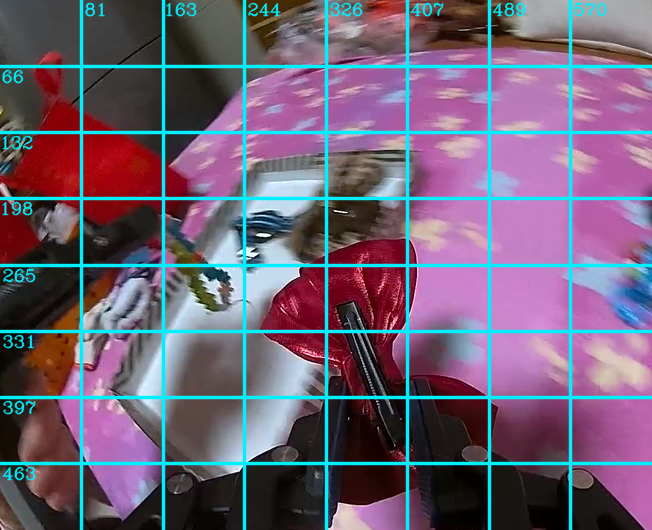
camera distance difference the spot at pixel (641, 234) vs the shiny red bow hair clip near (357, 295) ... 0.070 m
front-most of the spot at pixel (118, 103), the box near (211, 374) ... The box near (211, 374)
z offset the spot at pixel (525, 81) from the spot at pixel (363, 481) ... 0.300 m
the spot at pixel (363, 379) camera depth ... 0.108 m
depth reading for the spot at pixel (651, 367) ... 0.142 m
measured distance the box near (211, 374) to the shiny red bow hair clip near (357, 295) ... 0.223 m
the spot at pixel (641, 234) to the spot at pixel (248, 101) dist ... 0.740 m
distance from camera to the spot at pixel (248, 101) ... 0.699 m
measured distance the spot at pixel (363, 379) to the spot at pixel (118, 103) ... 1.425 m
